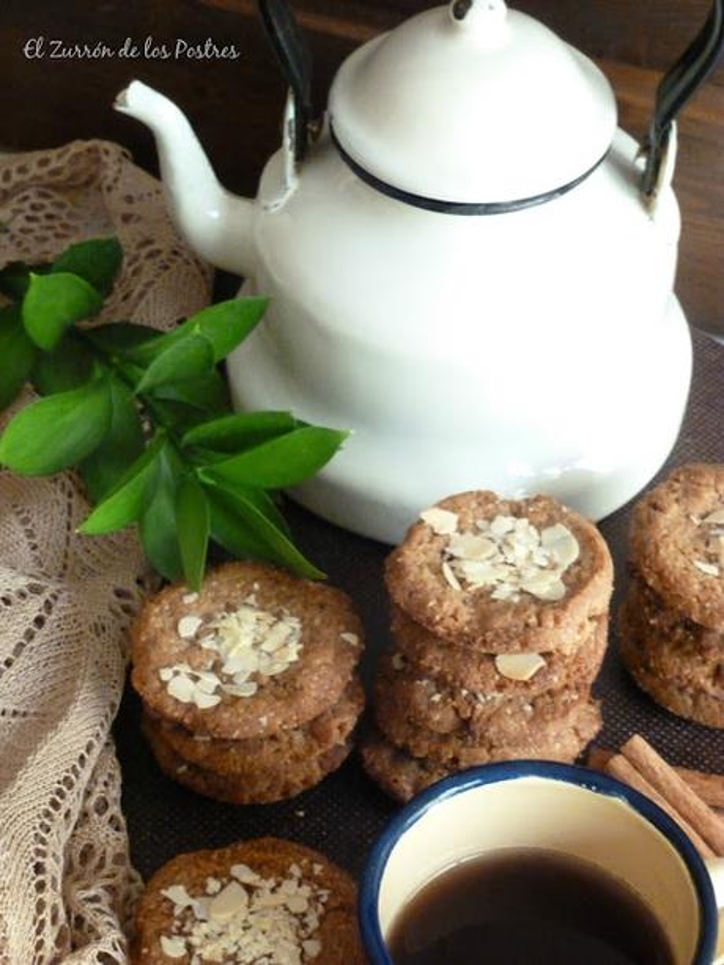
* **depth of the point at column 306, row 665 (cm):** 65.1
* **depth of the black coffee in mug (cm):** 60.3
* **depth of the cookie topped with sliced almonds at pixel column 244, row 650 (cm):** 65.6
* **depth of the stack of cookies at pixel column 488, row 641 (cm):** 62.6
